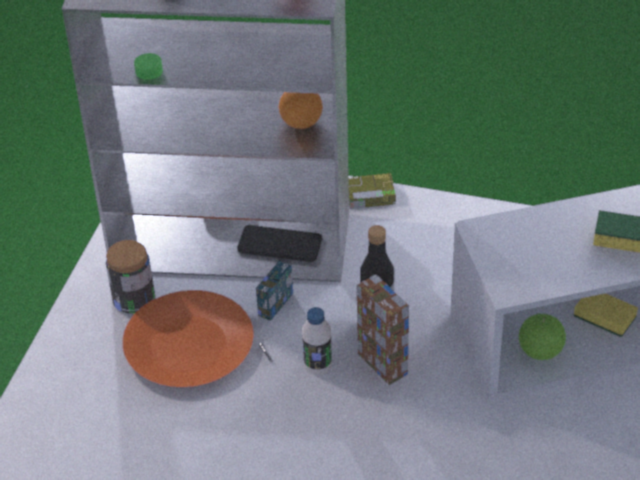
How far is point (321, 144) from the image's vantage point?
2513 millimetres

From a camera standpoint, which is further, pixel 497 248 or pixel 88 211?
pixel 88 211

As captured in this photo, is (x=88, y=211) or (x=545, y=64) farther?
(x=545, y=64)

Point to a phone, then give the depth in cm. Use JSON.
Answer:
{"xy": [280, 243], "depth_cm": 274.9}

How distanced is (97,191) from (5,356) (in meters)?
1.194

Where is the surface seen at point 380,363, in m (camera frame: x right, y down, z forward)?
(0.104, 0.212, 2.495)

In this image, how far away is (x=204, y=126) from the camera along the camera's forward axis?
2.558m

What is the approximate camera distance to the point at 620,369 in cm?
250.5

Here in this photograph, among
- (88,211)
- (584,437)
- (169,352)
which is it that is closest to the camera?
(584,437)

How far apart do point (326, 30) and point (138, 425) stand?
0.748 meters

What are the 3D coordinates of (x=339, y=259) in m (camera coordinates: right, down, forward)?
(0.036, 0.036, 2.648)

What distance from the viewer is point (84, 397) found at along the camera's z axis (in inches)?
98.65

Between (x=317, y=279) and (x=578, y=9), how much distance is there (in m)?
2.292

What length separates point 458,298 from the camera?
2541 millimetres

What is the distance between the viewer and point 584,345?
8.332ft

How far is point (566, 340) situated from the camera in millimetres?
2549

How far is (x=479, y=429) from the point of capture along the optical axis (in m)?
2.430

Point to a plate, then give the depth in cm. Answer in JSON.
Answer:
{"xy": [187, 338], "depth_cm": 259.3}

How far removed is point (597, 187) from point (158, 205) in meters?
1.772
